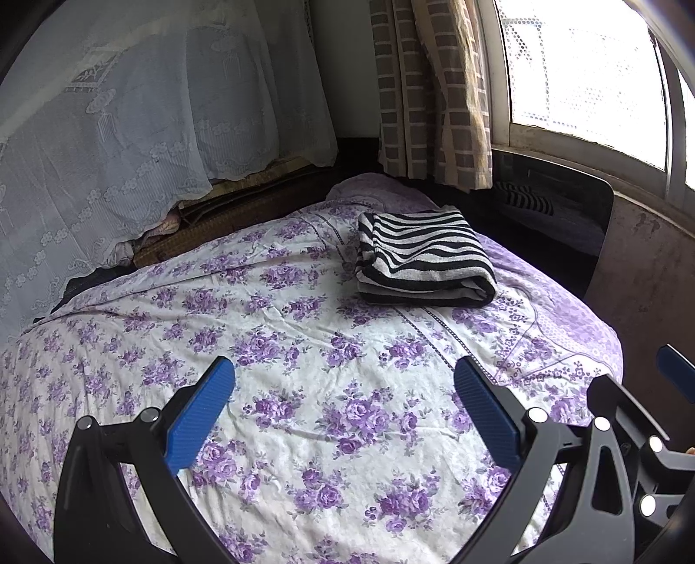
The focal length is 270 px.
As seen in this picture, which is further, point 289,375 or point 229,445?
point 289,375

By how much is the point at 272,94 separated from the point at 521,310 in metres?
0.830

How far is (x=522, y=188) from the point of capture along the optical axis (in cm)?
54.5

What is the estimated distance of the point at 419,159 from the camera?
1.789ft

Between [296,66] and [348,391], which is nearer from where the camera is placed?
[348,391]

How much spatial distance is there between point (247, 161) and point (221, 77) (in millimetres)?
276

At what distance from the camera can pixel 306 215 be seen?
0.576m

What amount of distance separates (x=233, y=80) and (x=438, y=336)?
2.618ft

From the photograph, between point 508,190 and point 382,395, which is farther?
point 508,190

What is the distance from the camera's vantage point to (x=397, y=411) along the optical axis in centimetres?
23.9

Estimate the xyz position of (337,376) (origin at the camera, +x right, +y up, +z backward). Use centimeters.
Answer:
(-0.7, -10.1, -28.5)

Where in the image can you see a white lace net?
(130,143)

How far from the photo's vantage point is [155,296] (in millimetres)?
431

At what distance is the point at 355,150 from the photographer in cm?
81.6

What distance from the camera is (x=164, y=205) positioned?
590 millimetres

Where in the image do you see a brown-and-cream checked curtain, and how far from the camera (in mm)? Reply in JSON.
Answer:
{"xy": [429, 92], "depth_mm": 455}

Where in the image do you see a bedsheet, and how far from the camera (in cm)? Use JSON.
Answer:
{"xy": [277, 347], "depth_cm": 33.3}

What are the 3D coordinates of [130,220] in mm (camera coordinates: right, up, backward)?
(-581, 179, -545)

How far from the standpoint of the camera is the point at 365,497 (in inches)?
6.84

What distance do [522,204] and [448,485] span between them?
2.298 feet

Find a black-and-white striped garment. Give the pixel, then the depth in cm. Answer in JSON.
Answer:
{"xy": [424, 258], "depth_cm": 35.0}
